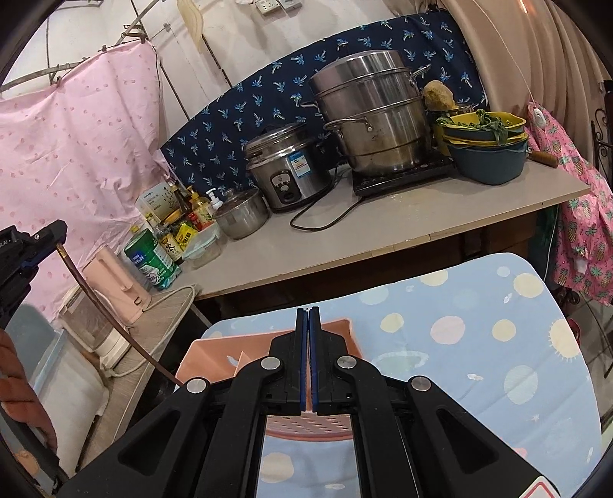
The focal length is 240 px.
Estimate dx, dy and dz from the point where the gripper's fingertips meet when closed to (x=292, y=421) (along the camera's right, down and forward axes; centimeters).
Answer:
(-1.6, 11.7, 5.5)

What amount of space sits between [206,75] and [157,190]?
609 millimetres

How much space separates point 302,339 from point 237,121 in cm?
100.8

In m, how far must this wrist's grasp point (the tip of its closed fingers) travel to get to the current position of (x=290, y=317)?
0.31

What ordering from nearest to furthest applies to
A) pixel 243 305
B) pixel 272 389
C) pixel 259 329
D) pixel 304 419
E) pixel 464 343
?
1. pixel 272 389
2. pixel 304 419
3. pixel 464 343
4. pixel 259 329
5. pixel 243 305

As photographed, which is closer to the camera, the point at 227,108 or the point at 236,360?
the point at 236,360

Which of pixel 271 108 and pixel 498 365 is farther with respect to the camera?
pixel 271 108

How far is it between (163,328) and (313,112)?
873 mm

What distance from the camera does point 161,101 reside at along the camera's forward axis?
864 millimetres

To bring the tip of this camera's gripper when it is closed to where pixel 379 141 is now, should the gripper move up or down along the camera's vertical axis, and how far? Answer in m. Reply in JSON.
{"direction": "up", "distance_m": 0.313}

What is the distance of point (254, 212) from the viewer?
0.75 metres

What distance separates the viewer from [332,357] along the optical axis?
8.3 centimetres

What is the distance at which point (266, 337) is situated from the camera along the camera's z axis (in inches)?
8.22

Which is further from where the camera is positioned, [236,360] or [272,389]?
[236,360]

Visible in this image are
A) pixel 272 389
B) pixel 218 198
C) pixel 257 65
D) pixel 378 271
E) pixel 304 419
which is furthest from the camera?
pixel 218 198

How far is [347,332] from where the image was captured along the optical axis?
0.18 m

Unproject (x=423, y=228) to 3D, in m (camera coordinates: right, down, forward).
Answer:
(0.217, -0.054, 0.409)

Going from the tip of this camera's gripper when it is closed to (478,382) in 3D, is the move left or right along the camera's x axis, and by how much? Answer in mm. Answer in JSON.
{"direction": "right", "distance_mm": 190}

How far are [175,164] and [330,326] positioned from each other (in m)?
1.19

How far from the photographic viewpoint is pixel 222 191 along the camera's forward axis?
1.11 meters

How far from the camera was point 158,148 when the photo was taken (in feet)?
3.09

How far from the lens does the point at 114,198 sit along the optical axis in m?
0.72

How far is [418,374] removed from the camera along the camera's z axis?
0.784 ft

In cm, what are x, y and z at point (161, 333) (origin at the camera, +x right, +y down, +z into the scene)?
(-34.1, 17.6, 45.7)

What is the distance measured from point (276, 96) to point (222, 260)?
65.2 centimetres

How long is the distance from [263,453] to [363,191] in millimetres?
586

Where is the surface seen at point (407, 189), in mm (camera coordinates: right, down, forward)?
(259, -178, 560)
